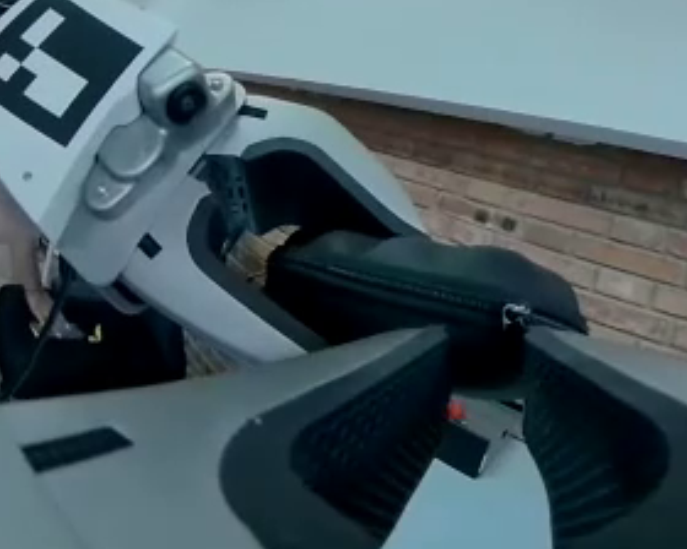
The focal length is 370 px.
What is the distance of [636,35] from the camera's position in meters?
0.442

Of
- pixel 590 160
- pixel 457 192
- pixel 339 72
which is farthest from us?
pixel 339 72

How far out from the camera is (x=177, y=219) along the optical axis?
153 mm

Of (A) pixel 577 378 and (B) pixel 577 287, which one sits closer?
(A) pixel 577 378

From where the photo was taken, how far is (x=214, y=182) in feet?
0.585

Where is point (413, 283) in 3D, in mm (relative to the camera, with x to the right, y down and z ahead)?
(21, 3, 116)

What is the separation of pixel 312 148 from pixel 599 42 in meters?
0.705

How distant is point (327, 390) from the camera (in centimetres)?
7.8

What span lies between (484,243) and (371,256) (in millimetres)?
705

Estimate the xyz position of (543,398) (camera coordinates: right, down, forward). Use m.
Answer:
(0.053, 0.038, 0.097)

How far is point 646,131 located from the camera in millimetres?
453

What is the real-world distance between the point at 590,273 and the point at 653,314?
0.147m

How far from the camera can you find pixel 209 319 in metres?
0.147

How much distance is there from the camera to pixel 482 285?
0.345 feet

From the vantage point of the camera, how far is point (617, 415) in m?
0.065

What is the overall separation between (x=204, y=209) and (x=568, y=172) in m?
0.725

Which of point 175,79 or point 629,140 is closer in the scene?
point 175,79

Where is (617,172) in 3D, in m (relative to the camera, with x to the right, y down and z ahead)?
(0.528, -0.177, 0.573)

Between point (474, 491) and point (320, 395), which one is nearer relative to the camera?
point (320, 395)

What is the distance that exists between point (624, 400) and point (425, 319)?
2.48 inches

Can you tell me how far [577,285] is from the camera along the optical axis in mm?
635

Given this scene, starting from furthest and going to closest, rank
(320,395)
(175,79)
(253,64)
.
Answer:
(253,64) → (175,79) → (320,395)

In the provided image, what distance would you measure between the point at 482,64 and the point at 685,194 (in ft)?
1.712
